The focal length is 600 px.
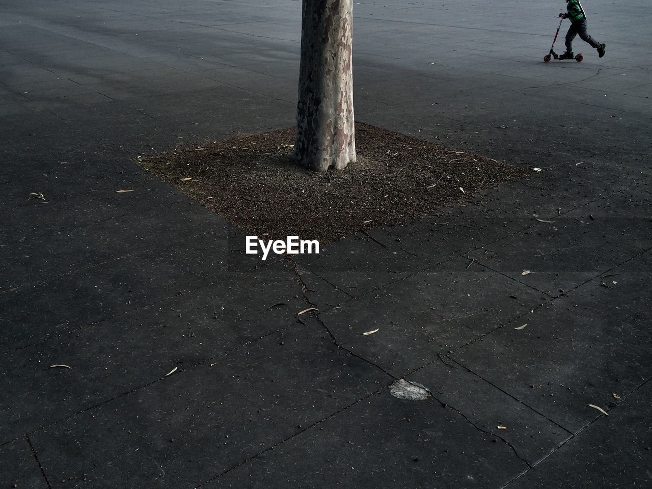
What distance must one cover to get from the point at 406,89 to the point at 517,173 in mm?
4959

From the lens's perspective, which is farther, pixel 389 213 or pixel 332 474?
pixel 389 213

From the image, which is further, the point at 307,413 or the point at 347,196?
the point at 347,196

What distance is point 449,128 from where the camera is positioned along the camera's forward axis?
9.36m

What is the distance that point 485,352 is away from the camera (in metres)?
4.27

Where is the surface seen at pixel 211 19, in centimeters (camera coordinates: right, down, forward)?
(-432, -848, 2259)

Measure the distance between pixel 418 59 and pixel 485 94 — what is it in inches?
153

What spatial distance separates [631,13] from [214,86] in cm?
1931

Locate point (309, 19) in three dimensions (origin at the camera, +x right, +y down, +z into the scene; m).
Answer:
(-0.19, -2.57, 6.86)

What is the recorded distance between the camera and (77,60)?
14484mm

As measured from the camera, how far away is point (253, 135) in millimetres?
8914

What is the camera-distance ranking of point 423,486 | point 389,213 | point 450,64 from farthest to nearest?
point 450,64 > point 389,213 > point 423,486

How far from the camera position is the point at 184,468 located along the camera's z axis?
331 cm

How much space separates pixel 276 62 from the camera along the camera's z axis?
14.5 meters

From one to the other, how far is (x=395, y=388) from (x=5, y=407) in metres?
2.45

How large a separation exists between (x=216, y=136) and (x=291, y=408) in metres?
5.98

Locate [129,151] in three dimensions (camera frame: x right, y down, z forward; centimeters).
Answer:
(-270, -128, 827)

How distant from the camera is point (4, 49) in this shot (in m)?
16.0

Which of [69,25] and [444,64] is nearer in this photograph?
[444,64]

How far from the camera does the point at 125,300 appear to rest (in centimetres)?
485

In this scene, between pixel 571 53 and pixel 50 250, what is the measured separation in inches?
508

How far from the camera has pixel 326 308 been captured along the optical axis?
4.77 m

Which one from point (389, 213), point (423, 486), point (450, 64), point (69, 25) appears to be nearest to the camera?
point (423, 486)
